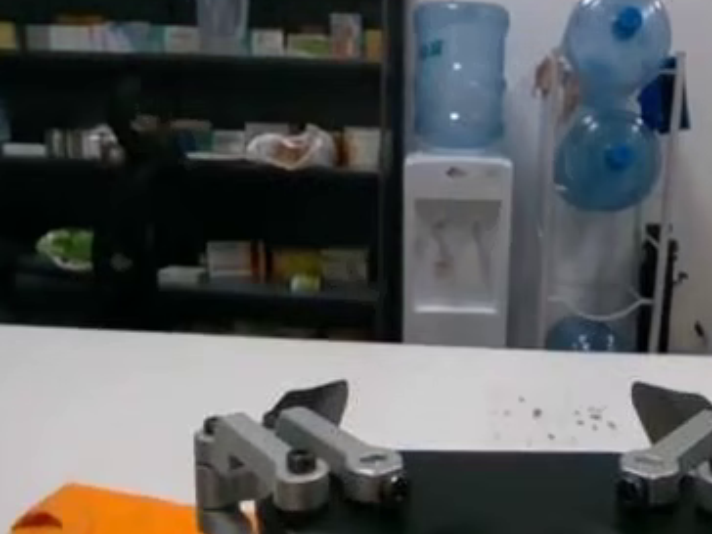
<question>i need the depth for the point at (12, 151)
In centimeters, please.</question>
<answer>I'd say 208.1 cm.</answer>
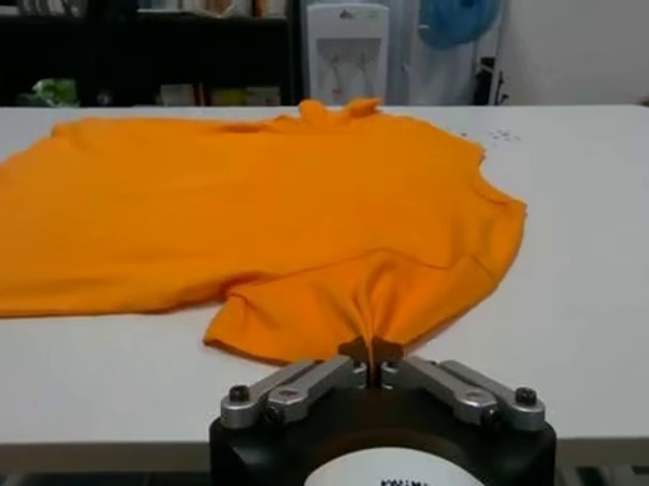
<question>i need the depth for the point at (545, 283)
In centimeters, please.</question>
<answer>I'd say 28.9 cm.</answer>
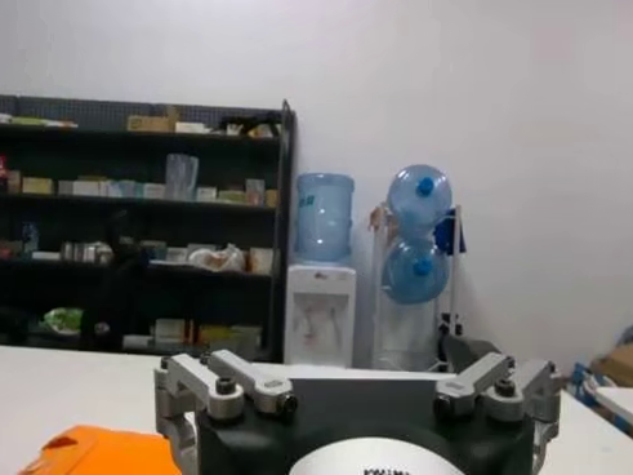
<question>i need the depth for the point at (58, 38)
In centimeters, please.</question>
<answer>I'd say 225.9 cm.</answer>
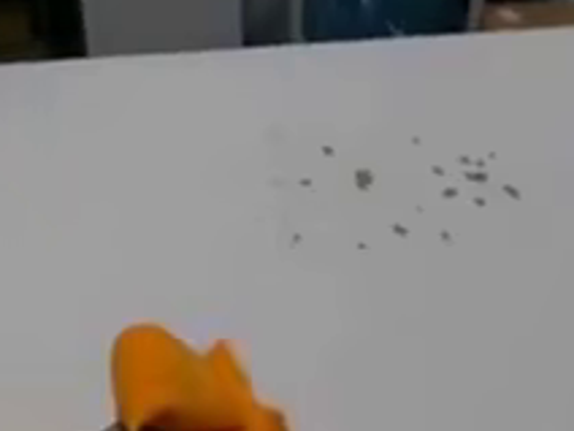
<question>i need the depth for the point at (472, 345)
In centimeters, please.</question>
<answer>I'd say 38.5 cm.</answer>
